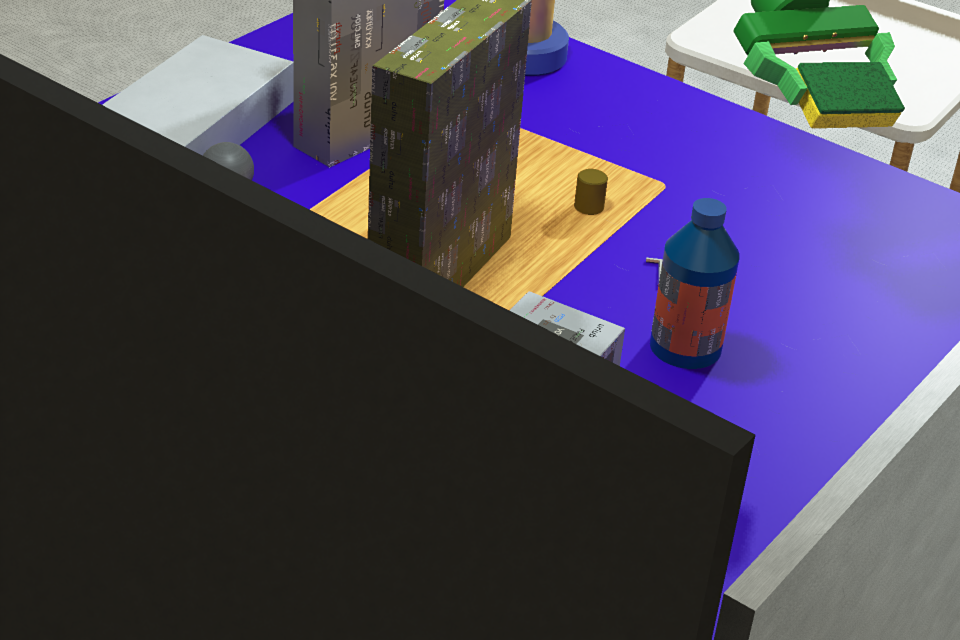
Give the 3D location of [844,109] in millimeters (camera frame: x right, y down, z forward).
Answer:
(331, -191, 1492)

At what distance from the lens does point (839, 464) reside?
1.436m

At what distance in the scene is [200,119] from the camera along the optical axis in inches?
68.56

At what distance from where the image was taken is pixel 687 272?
147.2 cm

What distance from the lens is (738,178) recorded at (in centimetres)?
181.5

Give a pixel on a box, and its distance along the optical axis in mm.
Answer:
[209, 94], 1786 mm

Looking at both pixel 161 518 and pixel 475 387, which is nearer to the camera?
pixel 475 387

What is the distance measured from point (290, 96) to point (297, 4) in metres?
0.192

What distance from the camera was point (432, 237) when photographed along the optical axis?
4.918 feet

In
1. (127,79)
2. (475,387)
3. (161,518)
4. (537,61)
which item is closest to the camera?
(475,387)

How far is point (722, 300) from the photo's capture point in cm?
149.4

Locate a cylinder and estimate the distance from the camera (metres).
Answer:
(590, 191), 1.715 metres

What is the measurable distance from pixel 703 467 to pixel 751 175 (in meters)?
1.098

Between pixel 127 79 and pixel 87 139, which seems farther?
pixel 127 79

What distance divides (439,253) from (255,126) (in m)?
0.394

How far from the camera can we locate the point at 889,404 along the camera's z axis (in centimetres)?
150.9

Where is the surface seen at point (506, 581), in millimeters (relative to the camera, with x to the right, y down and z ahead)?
(14, 143, 899)

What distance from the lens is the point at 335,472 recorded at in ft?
3.128

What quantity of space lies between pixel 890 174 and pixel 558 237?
1.359 feet
